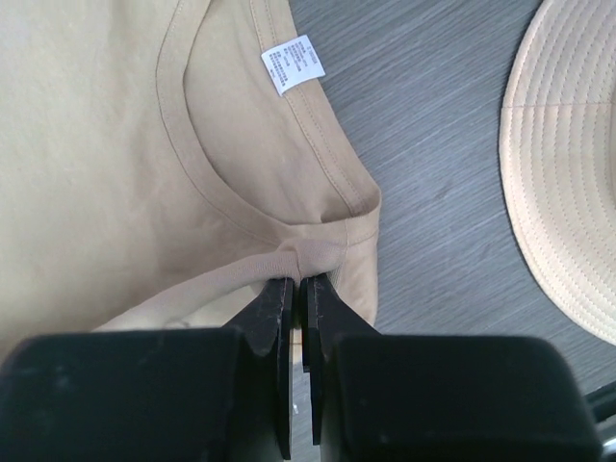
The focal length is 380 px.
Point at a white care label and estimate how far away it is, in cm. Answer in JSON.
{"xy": [292, 64], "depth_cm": 23.5}
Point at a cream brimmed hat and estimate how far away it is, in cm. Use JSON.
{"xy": [568, 173], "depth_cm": 22.9}
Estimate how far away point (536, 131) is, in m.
0.229
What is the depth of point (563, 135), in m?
0.220
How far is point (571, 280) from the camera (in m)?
0.251
